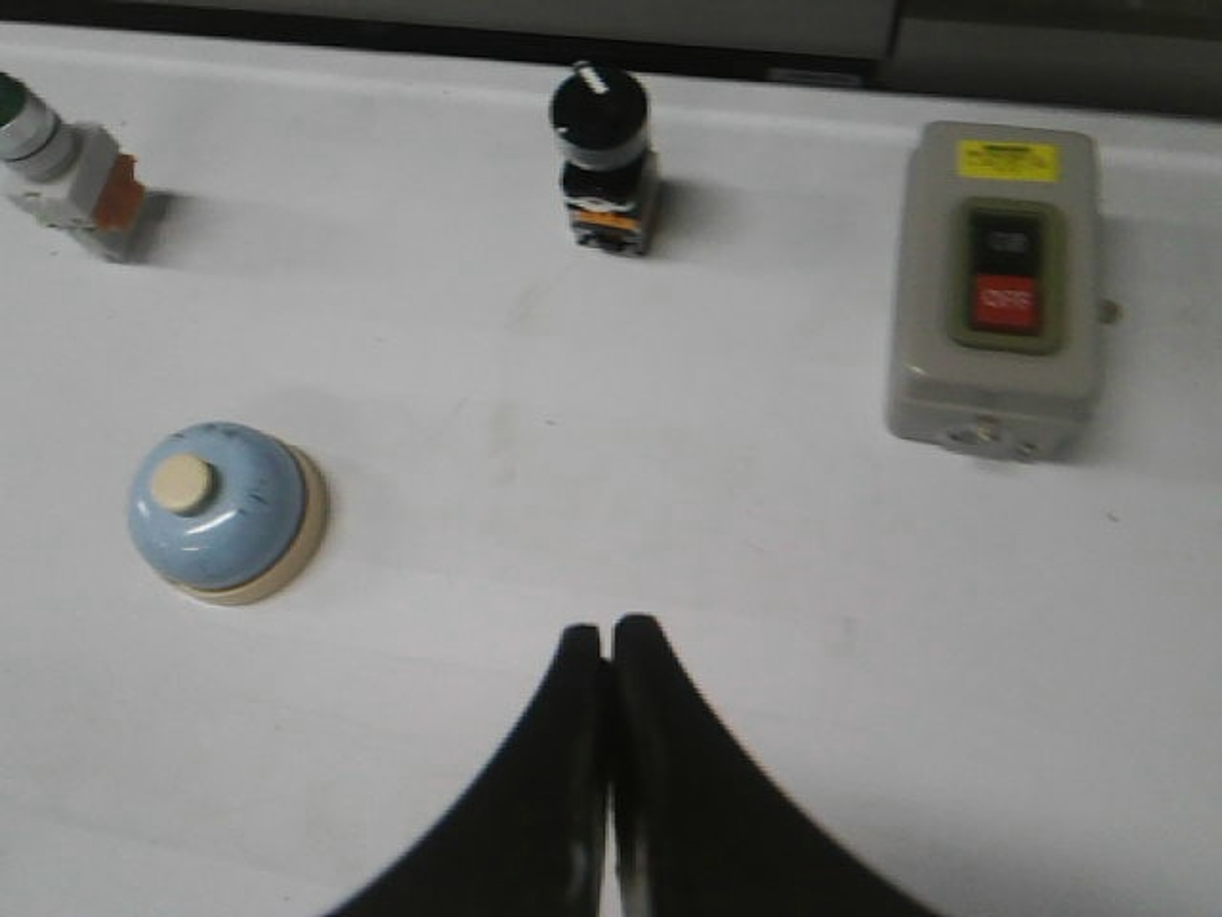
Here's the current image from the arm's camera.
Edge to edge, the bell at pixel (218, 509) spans 6.4cm.
